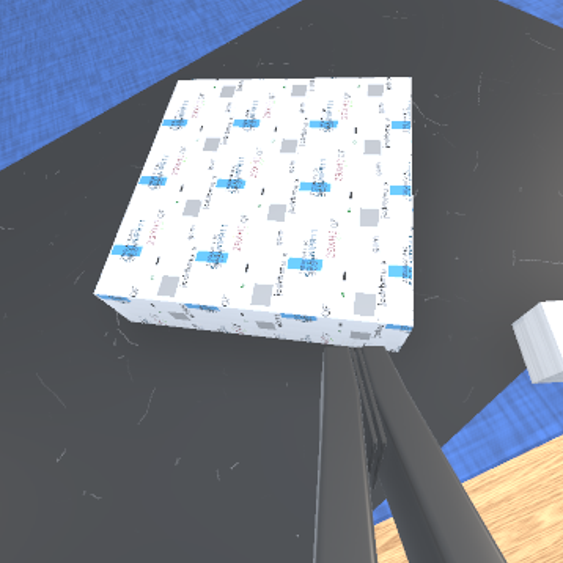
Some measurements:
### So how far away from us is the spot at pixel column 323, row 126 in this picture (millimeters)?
Maybe 245 mm.

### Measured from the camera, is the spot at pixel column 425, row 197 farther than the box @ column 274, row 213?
Yes

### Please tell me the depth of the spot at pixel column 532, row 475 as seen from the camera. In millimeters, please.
About 930 mm from the camera.

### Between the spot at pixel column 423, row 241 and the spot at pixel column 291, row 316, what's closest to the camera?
the spot at pixel column 291, row 316

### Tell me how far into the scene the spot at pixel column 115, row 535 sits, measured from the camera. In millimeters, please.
Estimated at 200 mm.

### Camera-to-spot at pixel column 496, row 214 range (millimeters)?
Maybe 257 mm.

